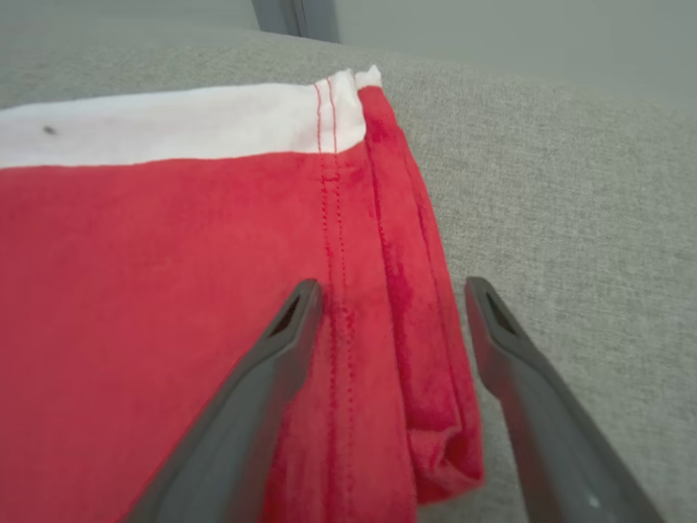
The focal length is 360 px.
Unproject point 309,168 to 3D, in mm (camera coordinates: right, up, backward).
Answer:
(-14, 34, -133)

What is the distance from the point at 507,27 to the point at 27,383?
51.1 cm

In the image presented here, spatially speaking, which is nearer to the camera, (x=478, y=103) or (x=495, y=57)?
(x=478, y=103)

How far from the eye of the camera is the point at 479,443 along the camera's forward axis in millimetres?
92

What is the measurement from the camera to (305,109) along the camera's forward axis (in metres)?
0.140

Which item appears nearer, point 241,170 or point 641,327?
point 641,327

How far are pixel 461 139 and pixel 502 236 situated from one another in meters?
0.047

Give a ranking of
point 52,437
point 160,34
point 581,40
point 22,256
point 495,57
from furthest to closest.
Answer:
point 495,57, point 581,40, point 160,34, point 22,256, point 52,437

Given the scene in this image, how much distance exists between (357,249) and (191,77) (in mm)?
124

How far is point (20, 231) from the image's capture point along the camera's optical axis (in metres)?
0.130

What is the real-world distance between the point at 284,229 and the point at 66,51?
0.165 m

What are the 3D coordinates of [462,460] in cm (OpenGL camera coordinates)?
(3.0, -5.2, -9.1)

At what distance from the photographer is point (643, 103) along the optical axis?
0.504ft

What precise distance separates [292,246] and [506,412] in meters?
0.079

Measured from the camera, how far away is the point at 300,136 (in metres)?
0.137

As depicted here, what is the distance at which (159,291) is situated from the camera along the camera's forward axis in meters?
0.118

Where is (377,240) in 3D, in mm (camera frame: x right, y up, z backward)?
(10, 7, -118)

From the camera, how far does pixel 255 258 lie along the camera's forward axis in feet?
0.395

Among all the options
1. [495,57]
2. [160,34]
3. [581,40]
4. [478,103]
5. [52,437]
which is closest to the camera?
[52,437]

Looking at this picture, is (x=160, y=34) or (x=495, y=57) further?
(x=495, y=57)

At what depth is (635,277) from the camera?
110mm

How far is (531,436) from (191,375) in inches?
3.50

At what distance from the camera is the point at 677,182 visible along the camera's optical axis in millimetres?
128
